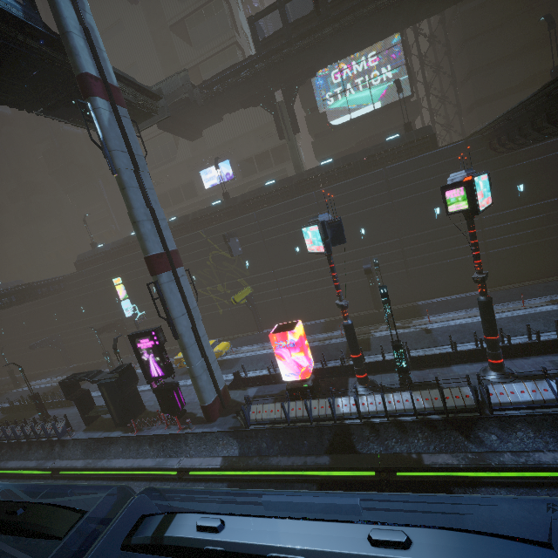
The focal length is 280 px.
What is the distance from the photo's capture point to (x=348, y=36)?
23281mm

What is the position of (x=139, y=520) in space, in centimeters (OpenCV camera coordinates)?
(-262, 453, 523)

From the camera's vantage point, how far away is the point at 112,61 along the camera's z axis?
1698 inches

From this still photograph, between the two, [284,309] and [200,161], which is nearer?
[284,309]

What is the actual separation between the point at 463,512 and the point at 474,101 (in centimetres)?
3676

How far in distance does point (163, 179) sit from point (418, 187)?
42341 millimetres

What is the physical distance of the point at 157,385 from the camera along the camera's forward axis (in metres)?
18.2

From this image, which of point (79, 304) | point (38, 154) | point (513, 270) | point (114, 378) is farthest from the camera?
point (38, 154)

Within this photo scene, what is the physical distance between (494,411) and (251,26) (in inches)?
1243

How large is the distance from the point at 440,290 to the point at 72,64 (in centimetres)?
2856

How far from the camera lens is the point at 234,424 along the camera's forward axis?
15.6m

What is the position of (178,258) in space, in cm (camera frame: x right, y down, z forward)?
(-590, -120, 1634)

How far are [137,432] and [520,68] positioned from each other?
4542 centimetres

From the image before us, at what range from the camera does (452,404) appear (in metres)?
11.9

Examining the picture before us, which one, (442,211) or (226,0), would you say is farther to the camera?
(226,0)

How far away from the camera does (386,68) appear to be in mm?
29922

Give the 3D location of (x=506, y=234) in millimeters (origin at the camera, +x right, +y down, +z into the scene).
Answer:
(17953, -3467, 21969)

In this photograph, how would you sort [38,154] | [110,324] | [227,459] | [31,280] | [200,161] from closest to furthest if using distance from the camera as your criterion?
[227,459] < [110,324] < [200,161] < [38,154] < [31,280]

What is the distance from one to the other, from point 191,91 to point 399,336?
26716 millimetres

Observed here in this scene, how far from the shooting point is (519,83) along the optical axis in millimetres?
28453

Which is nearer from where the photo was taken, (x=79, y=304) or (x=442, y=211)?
(x=442, y=211)

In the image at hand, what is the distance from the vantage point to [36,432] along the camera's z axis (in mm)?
20594

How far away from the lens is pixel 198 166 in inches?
1829
